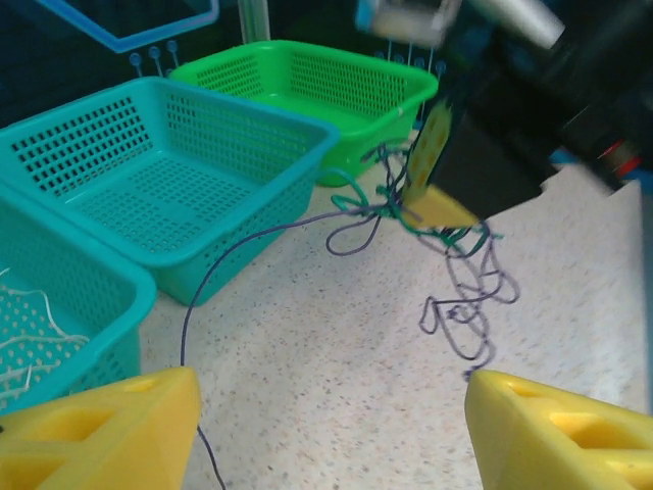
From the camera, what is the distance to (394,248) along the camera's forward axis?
0.453 m

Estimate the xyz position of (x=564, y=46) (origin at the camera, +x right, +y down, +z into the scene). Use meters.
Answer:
(0.096, -0.080, 0.159)

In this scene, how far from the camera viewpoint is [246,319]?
0.381 metres

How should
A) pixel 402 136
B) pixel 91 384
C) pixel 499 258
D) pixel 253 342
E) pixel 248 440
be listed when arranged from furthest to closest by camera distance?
pixel 402 136 > pixel 499 258 > pixel 253 342 > pixel 248 440 > pixel 91 384

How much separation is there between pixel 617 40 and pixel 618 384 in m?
0.291

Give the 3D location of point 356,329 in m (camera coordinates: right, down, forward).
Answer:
(0.028, 0.079, 0.372)

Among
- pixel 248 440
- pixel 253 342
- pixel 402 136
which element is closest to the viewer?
pixel 248 440

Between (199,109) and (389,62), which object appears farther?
(389,62)

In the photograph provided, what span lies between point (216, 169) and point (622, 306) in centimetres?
51.2

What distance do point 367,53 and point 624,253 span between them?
504 mm

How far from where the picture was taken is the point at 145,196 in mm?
527

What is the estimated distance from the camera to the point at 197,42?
67.4cm

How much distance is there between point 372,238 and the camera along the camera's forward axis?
46.7cm

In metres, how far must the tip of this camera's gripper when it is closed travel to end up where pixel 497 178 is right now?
0.138

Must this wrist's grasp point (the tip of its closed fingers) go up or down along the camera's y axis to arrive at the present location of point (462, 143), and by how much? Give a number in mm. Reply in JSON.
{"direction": "up", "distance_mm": 79}

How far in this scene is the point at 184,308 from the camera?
1.286ft

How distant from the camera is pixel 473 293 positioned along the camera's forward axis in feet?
1.319

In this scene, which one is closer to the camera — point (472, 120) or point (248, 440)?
point (472, 120)

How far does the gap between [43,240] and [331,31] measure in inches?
22.99

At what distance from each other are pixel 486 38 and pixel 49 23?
21.02 inches

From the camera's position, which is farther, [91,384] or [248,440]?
[248,440]

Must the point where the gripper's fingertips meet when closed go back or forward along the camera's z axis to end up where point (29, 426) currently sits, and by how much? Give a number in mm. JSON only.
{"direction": "back", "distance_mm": 28}

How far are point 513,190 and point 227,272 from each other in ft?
0.927

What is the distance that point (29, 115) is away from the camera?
19.28 inches

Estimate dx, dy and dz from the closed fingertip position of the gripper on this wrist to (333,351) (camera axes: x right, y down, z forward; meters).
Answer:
(0.005, 0.061, 0.261)

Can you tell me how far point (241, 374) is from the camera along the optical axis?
338 mm

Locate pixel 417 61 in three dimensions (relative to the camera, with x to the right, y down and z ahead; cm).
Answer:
(15.3, -30.6, 66.2)
